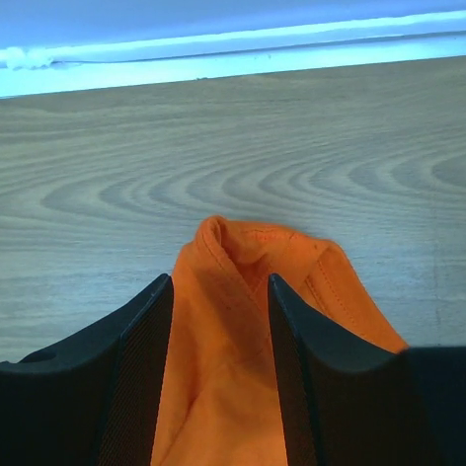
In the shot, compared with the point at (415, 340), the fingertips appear higher.
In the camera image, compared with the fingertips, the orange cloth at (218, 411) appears lower.
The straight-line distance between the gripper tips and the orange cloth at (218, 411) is 0.073 meters.
